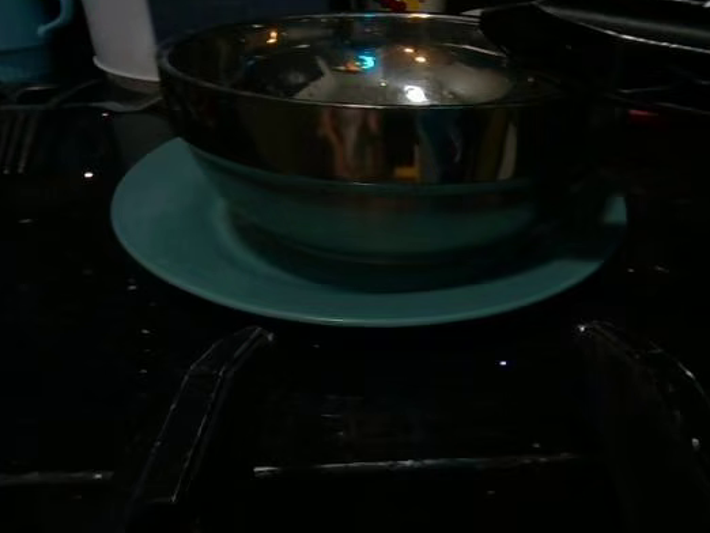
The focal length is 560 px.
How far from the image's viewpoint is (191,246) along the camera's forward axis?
0.207 metres

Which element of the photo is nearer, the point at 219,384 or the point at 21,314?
the point at 219,384

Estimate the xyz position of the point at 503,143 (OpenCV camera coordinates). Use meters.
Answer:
(0.040, -0.033, 0.144)

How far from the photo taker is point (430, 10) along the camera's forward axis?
1.718 ft

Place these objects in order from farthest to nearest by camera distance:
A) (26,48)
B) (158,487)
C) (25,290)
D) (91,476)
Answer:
(26,48)
(25,290)
(91,476)
(158,487)

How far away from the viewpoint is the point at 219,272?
0.193 metres

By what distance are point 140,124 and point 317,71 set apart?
0.578 feet

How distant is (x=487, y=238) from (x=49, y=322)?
0.151 meters

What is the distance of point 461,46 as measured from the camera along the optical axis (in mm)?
246

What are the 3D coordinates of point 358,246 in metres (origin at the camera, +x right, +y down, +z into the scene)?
(0.001, -0.006, 0.172)

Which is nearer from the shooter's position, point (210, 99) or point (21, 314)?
point (210, 99)

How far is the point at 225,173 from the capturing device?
17.4 cm

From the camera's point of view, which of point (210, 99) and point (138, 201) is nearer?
point (210, 99)

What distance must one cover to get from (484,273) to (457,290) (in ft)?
0.053

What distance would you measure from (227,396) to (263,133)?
3.58 inches

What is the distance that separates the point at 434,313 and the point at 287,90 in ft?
0.416

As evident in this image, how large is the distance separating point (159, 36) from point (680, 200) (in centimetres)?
36.5

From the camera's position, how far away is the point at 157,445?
2.85 inches

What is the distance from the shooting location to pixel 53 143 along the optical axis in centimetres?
33.8

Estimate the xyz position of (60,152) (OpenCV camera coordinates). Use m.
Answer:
(-0.170, -0.066, 0.326)

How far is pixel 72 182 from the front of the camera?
0.289 metres

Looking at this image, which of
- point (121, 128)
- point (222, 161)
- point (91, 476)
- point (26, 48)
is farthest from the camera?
point (26, 48)

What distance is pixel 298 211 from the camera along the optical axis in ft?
0.548
